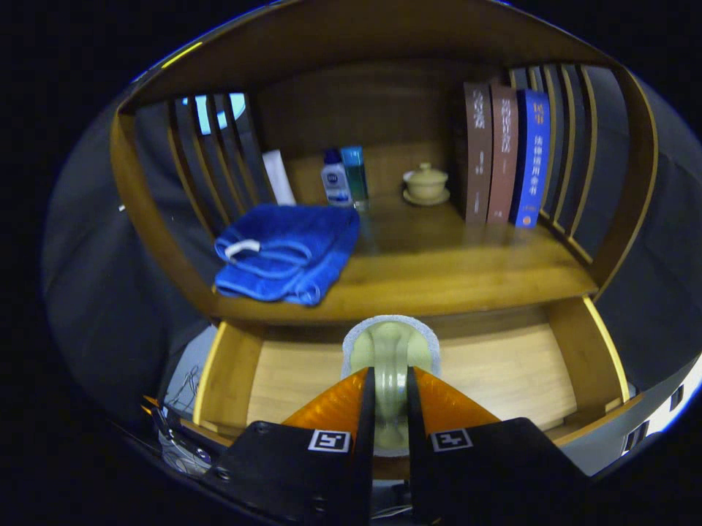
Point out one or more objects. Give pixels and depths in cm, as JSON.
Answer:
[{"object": "open drawer", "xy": [502, 365], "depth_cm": 25.7}, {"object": "saucer", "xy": [437, 200], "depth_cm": 40.4}, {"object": "countertop", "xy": [444, 278], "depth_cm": 27.1}, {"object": "folded blue towel", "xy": [288, 252], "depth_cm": 29.3}]

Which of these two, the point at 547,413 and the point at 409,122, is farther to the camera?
the point at 409,122

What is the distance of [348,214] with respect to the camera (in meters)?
0.35

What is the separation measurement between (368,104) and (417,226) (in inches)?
11.76

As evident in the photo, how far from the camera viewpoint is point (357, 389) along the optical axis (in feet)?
0.36

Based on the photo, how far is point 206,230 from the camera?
310mm

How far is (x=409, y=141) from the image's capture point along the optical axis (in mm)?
409

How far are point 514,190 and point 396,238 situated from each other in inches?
8.26

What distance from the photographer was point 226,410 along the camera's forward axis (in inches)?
9.35

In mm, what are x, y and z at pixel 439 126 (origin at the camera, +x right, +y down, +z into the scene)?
(156, -311, 373)

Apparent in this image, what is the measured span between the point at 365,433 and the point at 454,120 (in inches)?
18.54

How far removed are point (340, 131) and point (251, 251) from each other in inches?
12.65

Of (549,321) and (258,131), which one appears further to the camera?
(258,131)

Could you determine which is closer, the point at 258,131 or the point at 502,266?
the point at 502,266

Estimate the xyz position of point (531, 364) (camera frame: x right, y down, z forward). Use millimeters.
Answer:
(253, 168, 240)

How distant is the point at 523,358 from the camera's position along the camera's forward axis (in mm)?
253

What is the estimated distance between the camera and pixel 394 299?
26.3 centimetres

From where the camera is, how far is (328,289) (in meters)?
0.30
